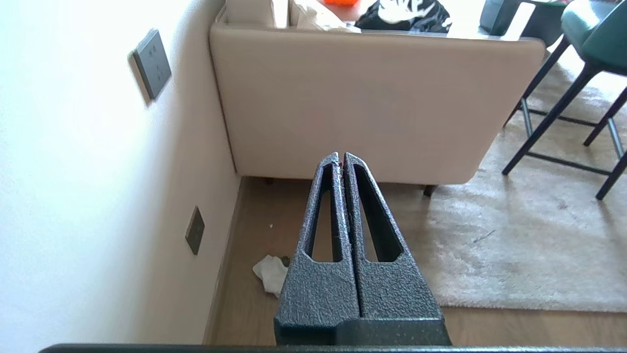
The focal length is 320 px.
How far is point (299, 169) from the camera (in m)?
1.103
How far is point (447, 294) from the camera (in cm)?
103.3
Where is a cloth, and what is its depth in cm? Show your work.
Location: (269, 272)
Edge pixels: (264, 288), (274, 256)
Size in pixels = sqrt((274 - 264)**2 + (288 - 256)**2) = 34 px
Actual size ~ 11.2 cm
Depth = focal length * actual size / size in pixels = 320 * 11.2 / 34 = 105.4 cm
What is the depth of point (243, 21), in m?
0.776
